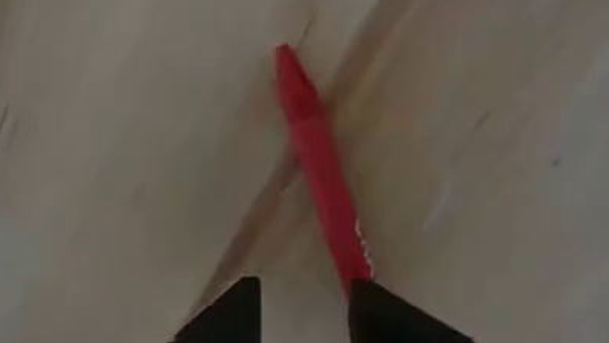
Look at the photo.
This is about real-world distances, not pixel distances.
The estimated distance from the spot at pixel 220,258 to the spot at pixel 304,232 is 0.021 metres.
The distance of the spot at pixel 392,340 from the spot at pixel 240,289 is about 0.032 metres.
The spot at pixel 392,340 sits 0.077 metres from the camera.
The spot at pixel 220,258 is at a depth of 0.117 metres.
Between the spot at pixel 240,289 and the spot at pixel 304,232, the greater distance from the camera belongs to the spot at pixel 304,232.
The image puts the spot at pixel 519,332 at a depth of 0.125 metres.
From where the picture was taken, the spot at pixel 10,58 is about 0.106 metres away.
The camera sees the spot at pixel 101,149 at a depth of 0.111 metres.
